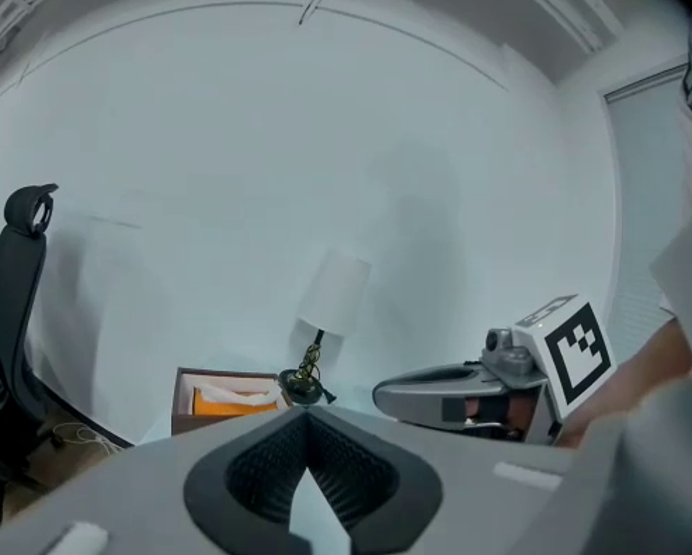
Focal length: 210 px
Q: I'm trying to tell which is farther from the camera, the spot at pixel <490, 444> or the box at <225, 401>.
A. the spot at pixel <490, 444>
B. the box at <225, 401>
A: B
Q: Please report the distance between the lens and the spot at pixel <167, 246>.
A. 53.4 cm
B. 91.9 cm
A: A
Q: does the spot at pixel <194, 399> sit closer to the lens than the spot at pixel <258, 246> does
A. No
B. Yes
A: B
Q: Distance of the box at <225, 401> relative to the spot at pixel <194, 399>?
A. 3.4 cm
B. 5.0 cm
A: B
